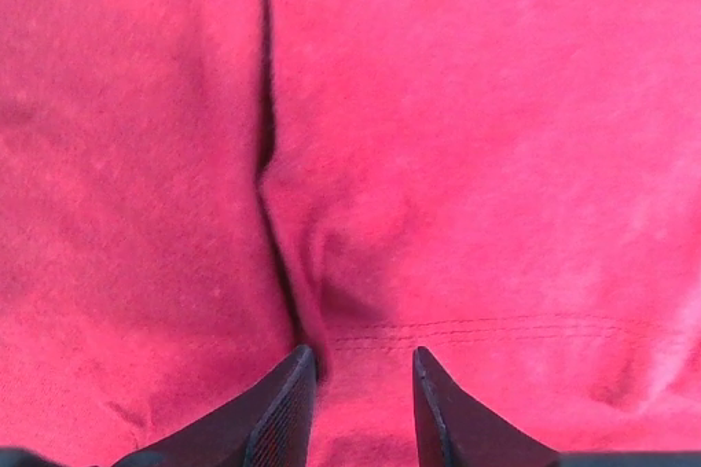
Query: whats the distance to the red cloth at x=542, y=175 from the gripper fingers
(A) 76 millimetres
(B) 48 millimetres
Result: A
